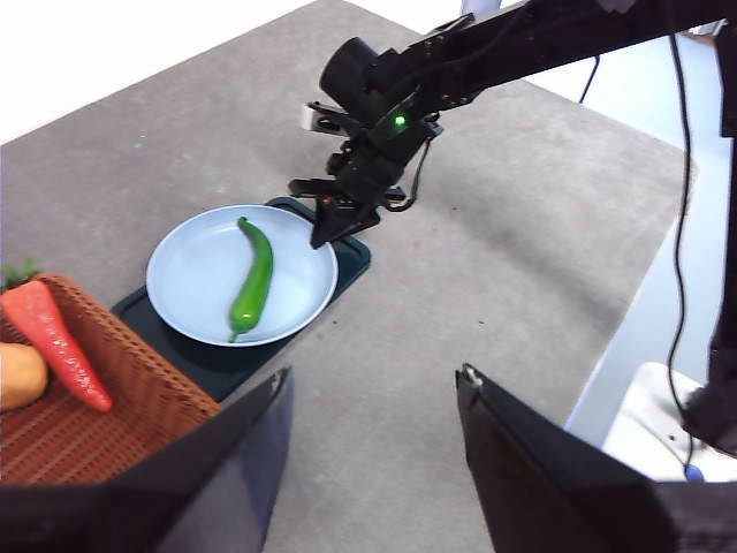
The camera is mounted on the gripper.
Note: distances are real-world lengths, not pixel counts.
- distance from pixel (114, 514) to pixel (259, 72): 93 centimeters.
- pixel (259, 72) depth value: 89 centimeters.
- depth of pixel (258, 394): 11 centimeters.
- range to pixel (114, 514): 6 centimeters.
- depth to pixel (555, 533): 8 centimeters.
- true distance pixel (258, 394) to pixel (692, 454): 54 centimeters.
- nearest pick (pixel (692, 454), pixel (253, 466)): Pixel (253, 466).
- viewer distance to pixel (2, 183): 67 centimeters.
